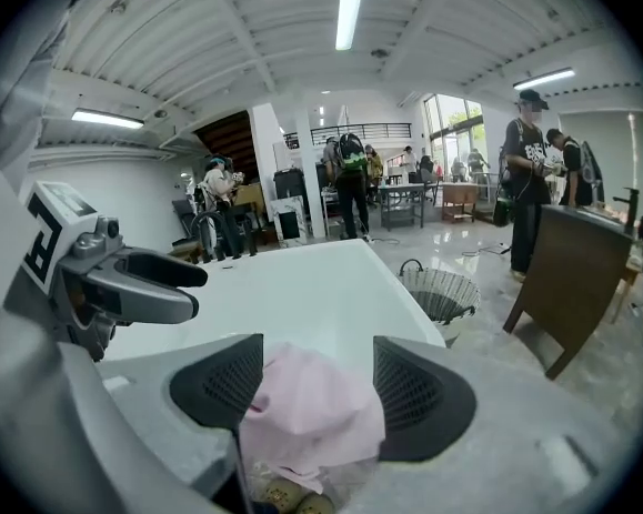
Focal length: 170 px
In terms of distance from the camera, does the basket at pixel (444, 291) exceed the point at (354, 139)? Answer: No.
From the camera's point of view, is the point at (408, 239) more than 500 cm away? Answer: No.
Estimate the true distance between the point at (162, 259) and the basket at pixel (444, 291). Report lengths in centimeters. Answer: 102.3 cm.
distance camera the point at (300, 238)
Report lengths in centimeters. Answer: 261.2 cm.
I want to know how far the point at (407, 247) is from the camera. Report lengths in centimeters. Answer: 211.6 cm.
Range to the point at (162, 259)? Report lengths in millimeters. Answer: 144 mm.
